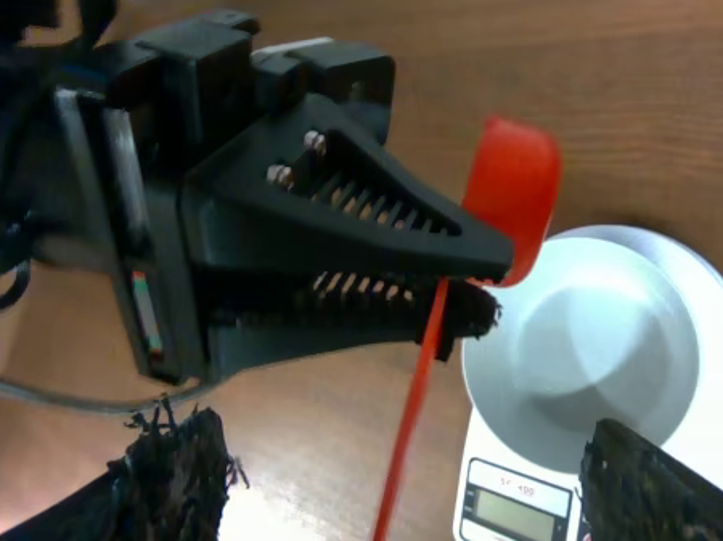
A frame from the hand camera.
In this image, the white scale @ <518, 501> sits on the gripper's right.
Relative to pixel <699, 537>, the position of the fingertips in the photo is higher.
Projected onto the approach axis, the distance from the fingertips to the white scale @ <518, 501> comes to 15.8 cm.
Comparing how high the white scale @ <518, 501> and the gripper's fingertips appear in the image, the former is lower.
